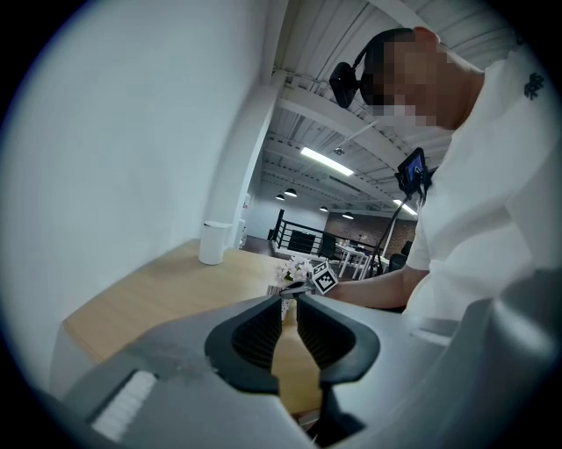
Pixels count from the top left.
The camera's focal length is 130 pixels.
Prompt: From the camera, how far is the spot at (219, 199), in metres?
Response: It's about 1.222 m away.

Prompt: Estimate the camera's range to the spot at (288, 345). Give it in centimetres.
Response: The spot at (288, 345) sits about 32.7 cm away.

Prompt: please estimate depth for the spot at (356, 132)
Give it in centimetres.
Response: Roughly 149.8 cm from the viewpoint.

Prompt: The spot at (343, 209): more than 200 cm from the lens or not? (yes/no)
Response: Yes.

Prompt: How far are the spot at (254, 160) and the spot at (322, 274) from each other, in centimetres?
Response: About 152.1 cm apart.

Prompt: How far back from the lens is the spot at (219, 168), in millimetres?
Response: Somewhere near 1132 mm.

